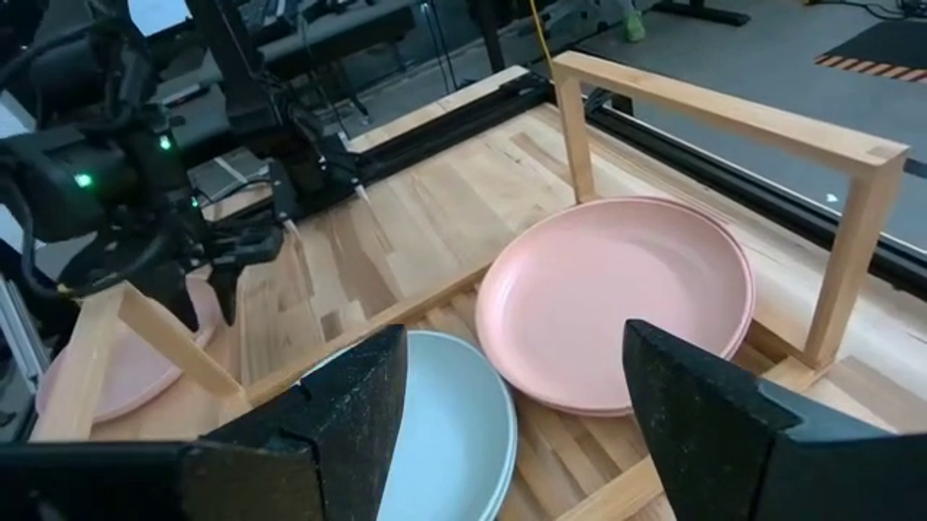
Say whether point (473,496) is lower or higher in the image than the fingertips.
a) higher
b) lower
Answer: b) lower
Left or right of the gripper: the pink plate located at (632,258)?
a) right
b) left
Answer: a) right
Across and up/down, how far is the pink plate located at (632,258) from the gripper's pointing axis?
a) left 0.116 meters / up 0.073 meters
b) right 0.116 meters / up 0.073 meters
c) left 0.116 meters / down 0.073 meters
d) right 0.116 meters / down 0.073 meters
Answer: d) right 0.116 meters / down 0.073 meters
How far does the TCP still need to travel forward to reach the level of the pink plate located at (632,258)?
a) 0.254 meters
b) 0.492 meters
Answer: a) 0.254 meters
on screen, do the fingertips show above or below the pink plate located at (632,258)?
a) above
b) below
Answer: b) below
